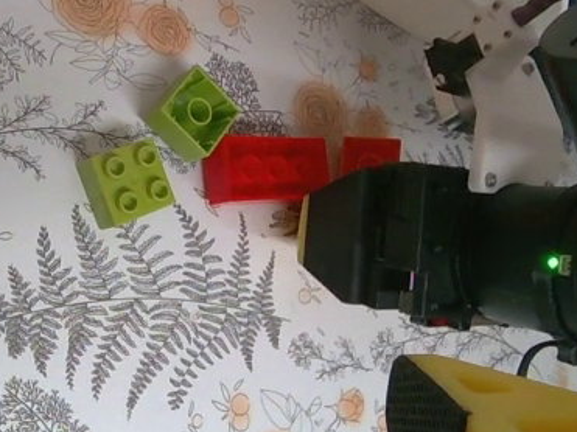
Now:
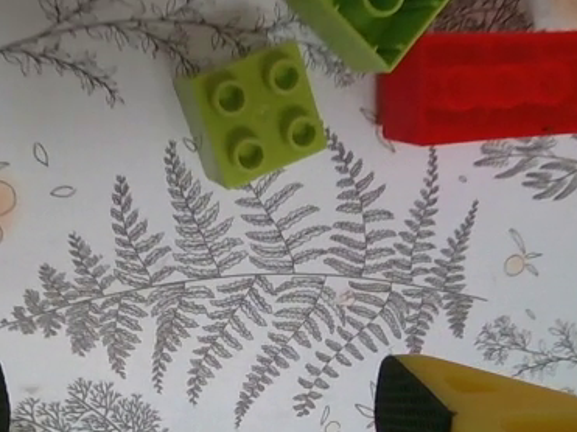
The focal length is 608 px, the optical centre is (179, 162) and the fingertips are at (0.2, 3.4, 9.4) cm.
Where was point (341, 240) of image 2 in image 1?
[189, 275]
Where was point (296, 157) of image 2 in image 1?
[157, 206]
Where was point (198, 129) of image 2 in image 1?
[94, 193]
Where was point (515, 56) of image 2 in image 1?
[279, 151]
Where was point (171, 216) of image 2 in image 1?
[77, 255]
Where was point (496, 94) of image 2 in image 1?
[271, 173]
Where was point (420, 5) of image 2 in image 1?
[221, 121]
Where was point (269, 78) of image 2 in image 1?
[138, 156]
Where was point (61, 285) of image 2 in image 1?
[1, 303]
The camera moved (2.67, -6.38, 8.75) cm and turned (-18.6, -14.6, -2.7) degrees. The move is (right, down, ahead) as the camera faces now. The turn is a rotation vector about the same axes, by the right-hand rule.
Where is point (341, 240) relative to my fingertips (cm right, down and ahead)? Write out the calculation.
Same point in image 1: (189, 275)
Lens distortion: small
With the camera's turn undone = (189, 275) rotated by (18.6, 14.6, 2.7) degrees = (348, 79)
Parallax in y = 79 − 240 = -161 px
Pixels from centre = 79 − 162 = -83 px
Depth = (focal length × move down − pixels from centre × move ahead) ÷ parallax = (608 × (-6.38) − (-83) × 8.75) ÷ (-161) = (-3879.04 − (-726.25)) ÷ (-161) = -3152.79 ÷ (-161) = 19.6 cm
Right of the camera = (x − centre x) × depth ÷ focal length = (341 − 179) × 19.6 ÷ 608 = 5.2 cm
Down from the camera = (y − centre y) × depth ÷ focal length = (240 − 162) × 19.6 ÷ 608 = 2.5 cm
Offset = (right, down, depth) − fingertips = (5.2, 2.5, 19.6) − (0.2, 3.4, 9.4) = (5.0, -0.9, 10.2) cm
Would the fingertips close on that exact spot? no
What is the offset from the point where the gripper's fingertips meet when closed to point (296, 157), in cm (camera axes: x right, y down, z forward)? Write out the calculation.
Same point in image 1: (157, 206)
Lens distortion: small
With the camera's turn undone = (157, 206) rotated by (18.6, 14.6, 2.7) degrees = (320, 5)
Parallax in y = 5 − 157 = -152 px
Pixels from centre = 5 − 162 = -157 px
Depth = (focal length × move down − pixels from centre × move ahead) ÷ parallax = (608 × (-6.38) − (-157) × 8.75) ÷ (-152) = (-3879.04 − (-1373.75)) ÷ (-152) = -2505.29 ÷ (-152) = 16.5 cm
Right of the camera = (x − centre x) × depth ÷ focal length = (296 − 179) × 16.5 ÷ 608 = 3.2 cm
Down from the camera = (y − centre y) × depth ÷ focal length = (157 − 162) × 16.5 ÷ 608 = -0.1 cm
Offset = (right, down, depth) − fingertips = (3.2, -0.1, 16.5) − (0.2, 3.4, 9.4) = (3.0, -3.5, 7.1) cm
Would the fingertips close on that exact spot? no
